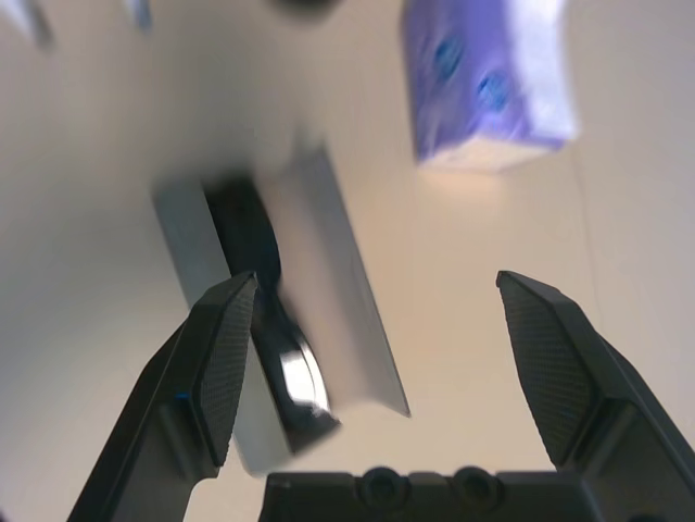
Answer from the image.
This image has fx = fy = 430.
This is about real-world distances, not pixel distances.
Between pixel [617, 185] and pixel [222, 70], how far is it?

roughly 374 mm

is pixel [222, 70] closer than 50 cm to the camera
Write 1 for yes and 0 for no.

1

